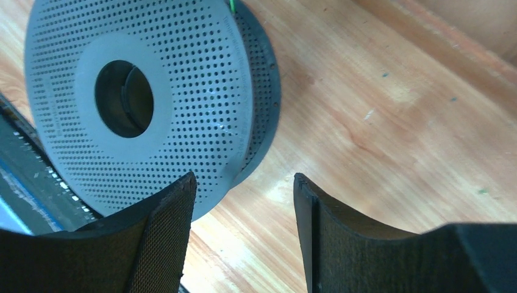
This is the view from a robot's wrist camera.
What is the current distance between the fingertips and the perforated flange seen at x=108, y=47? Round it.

~13 cm

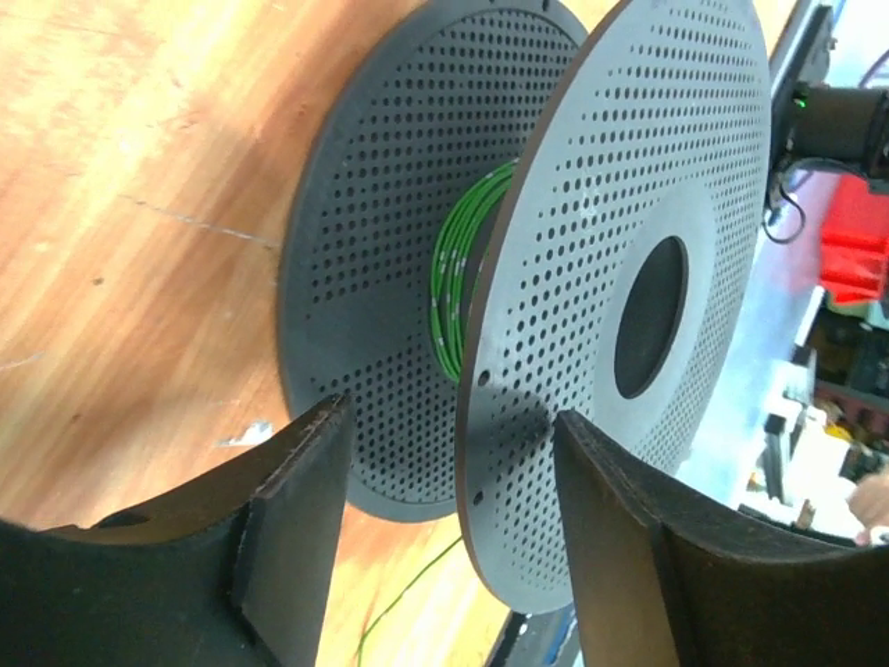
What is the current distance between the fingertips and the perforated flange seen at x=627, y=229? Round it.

~7 cm

